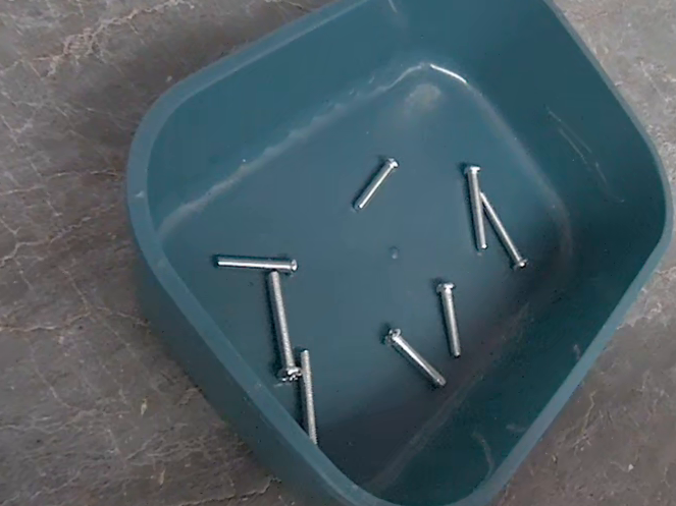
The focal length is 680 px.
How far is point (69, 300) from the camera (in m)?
0.243
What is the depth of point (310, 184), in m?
0.306
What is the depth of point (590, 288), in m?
0.335
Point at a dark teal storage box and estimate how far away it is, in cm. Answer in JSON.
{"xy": [440, 73], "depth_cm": 36.6}
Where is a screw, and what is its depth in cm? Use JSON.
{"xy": [277, 302], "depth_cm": 27.7}
